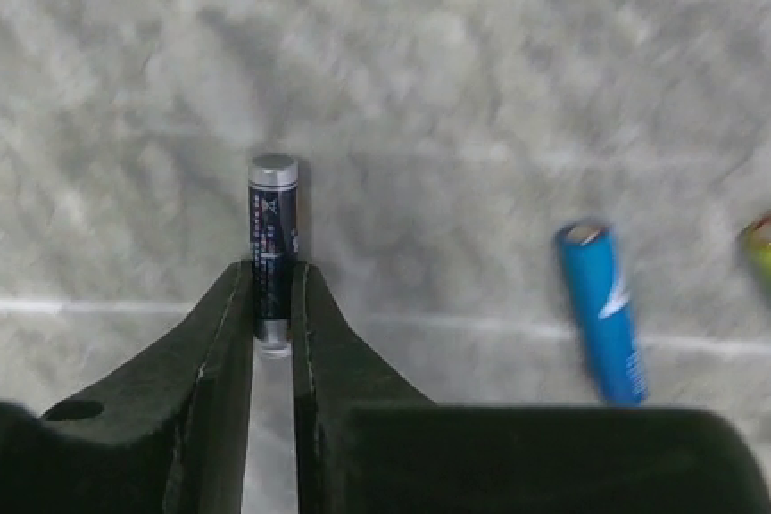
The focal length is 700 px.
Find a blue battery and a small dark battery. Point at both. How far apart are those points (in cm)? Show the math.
Blue battery: at (588, 245), depth ≈ 13.8 cm
Small dark battery: at (273, 174), depth ≈ 13.5 cm
Offset in the image plane ≈ 6.3 cm
Depth offset = 13.8 − 13.5 = 0.3 cm
Total distance = √(offset in the image plane² + depth offset²) = √(6.3² + 0.3²) = 6.3 cm
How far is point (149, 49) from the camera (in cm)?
13.3
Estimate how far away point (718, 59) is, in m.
0.131
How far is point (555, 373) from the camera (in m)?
0.160
